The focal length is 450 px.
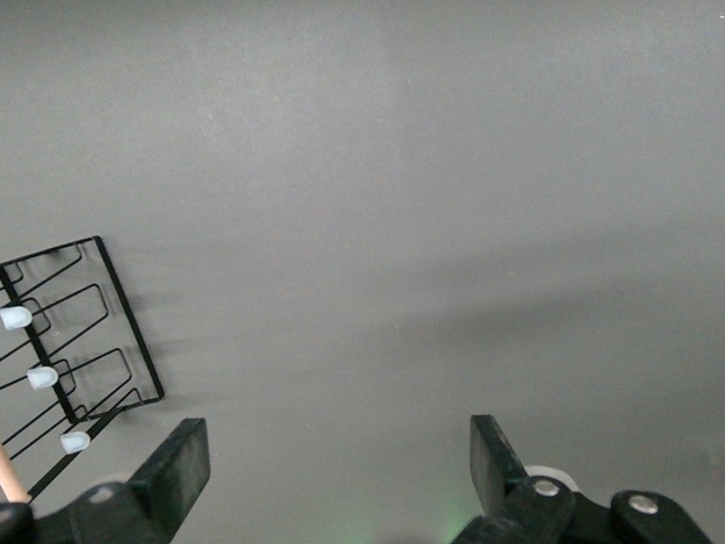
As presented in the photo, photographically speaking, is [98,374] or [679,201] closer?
[679,201]

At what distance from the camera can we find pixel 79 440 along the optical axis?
498 millimetres

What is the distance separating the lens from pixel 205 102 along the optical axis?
0.52m

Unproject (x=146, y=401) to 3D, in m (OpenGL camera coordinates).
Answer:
(-0.285, -0.171, -0.592)

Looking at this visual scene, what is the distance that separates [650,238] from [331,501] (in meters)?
0.55

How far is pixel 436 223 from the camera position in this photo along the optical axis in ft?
1.78

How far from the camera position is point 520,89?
0.51 m

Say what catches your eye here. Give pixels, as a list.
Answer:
- wooden rod handle [7, 471]

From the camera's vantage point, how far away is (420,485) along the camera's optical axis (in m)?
0.62

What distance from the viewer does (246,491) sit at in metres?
0.62

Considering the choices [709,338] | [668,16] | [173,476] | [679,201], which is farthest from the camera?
[709,338]

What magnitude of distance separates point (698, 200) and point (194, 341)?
2.122 ft

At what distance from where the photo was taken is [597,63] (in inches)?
19.73

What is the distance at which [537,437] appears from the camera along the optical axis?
1.972 feet

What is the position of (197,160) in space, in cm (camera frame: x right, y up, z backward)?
(-19.3, 13.1, -52.9)

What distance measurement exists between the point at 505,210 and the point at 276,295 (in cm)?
29.8

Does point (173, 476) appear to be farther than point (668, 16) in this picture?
No

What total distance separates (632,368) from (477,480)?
21.48 inches
